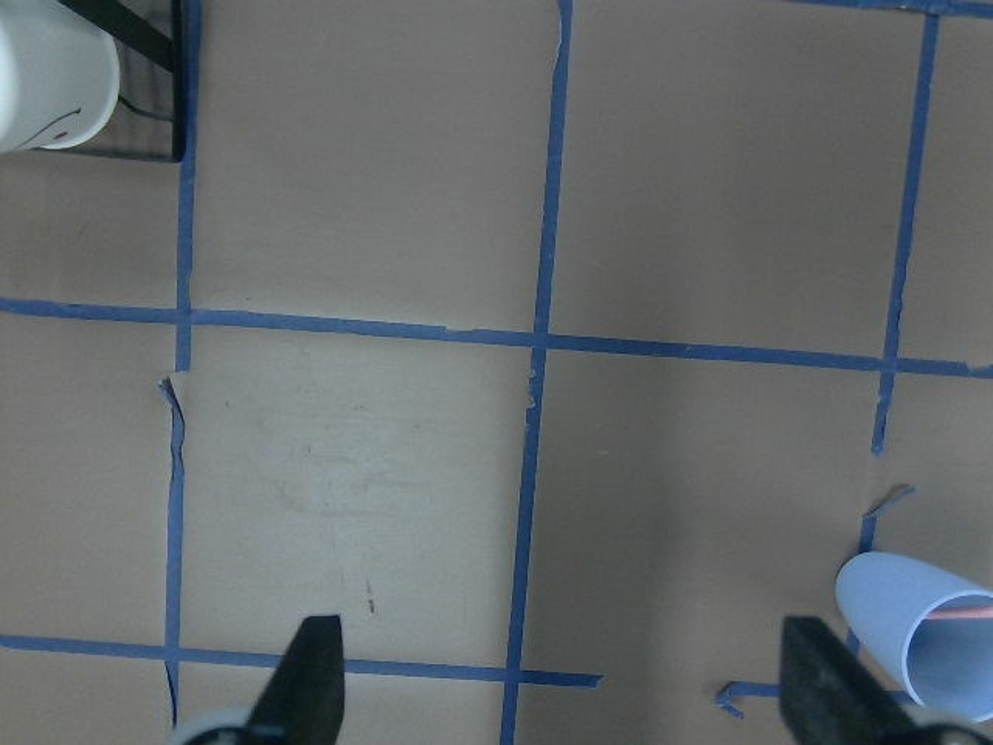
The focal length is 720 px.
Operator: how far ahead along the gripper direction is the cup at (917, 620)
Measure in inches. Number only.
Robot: 9.2
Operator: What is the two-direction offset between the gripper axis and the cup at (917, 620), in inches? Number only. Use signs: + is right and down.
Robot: (+8.8, +4.2)
